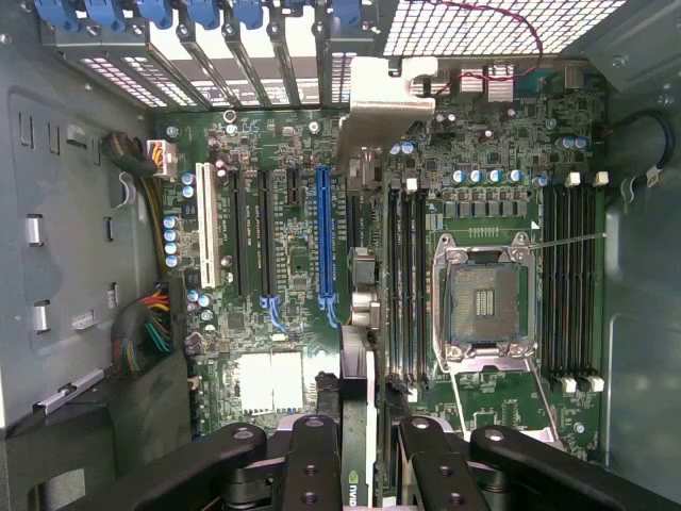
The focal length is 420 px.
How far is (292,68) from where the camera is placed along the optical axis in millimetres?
225

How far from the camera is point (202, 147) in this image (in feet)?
0.968

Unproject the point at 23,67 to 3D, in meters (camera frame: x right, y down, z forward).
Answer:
(-0.134, -0.082, 0.176)

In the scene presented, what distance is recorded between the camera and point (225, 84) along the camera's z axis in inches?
9.71

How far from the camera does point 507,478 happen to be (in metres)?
0.093

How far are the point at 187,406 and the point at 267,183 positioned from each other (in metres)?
0.163

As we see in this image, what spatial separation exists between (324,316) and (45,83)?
0.683 ft

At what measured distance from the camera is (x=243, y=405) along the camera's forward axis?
30.4 cm

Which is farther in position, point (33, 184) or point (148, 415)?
point (148, 415)

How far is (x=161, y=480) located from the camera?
0.261ft

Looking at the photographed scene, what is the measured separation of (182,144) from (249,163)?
0.049 meters

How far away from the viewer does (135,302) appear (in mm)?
251

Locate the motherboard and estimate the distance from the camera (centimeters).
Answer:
(284, 230), 30.1 centimeters

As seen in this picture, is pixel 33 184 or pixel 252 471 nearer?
pixel 252 471

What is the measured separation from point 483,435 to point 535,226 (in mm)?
242

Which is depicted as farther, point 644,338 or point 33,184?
point 644,338

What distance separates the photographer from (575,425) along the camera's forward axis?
0.316 metres

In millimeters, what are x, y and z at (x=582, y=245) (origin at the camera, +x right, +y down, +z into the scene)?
(177, -11, 303)

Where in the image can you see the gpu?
[356,366]
